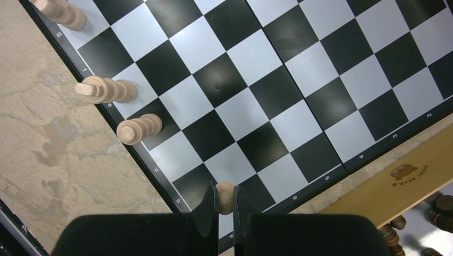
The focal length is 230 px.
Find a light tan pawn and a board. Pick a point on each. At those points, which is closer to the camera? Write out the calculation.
Light tan pawn: at (137, 128), depth ≈ 14.1 cm
Board: at (290, 85), depth ≈ 18.2 cm
Comparison: 14.1 < 18.2
Closer to the camera: light tan pawn
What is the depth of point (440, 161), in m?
0.178
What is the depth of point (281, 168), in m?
0.192
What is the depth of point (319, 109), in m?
0.185
